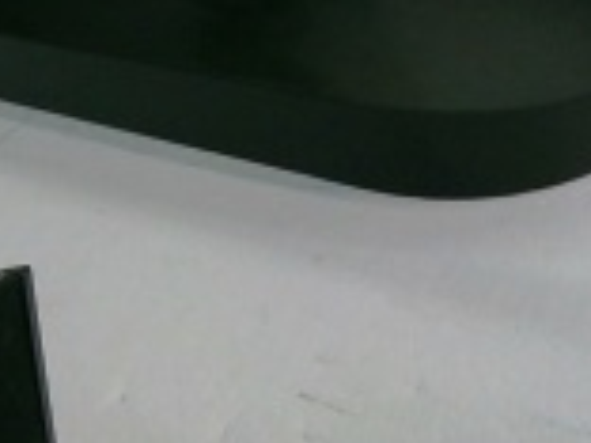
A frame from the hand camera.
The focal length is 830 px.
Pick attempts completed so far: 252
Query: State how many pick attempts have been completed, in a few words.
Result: 252 pick attempts
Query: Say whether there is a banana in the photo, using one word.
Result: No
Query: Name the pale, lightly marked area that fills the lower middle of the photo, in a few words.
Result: A whitish flat surface
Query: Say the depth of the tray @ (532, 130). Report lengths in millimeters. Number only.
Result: 214
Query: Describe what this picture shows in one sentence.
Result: A large dark object with a rounded edge, possibly a tray, sits on a pale, lightly marked surface, with part of another dark object at the lower left edge.
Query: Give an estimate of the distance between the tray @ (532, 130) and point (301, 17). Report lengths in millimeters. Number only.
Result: 121
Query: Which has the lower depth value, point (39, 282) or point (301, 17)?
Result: point (39, 282)
